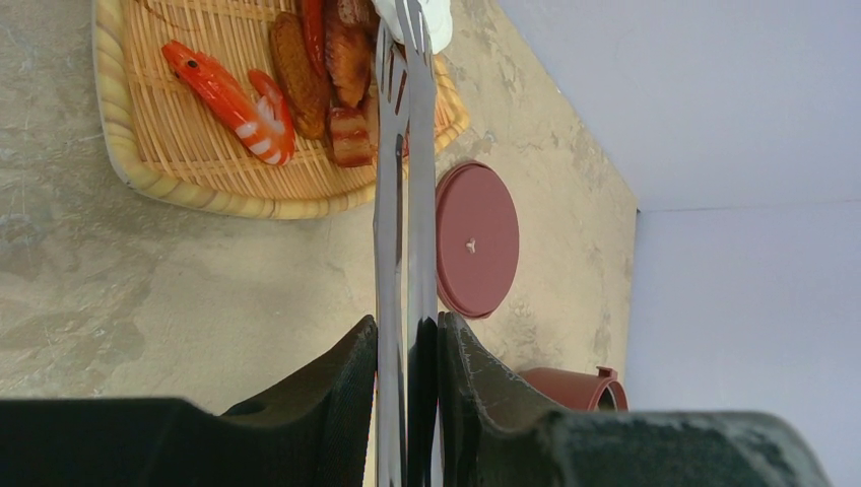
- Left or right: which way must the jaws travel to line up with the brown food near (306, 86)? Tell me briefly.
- My answer: left.
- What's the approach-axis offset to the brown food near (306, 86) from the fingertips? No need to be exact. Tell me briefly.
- About 0.15 m.
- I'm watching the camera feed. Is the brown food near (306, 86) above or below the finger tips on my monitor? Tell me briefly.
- The brown food near (306, 86) appears above the finger tips in the 2D image.
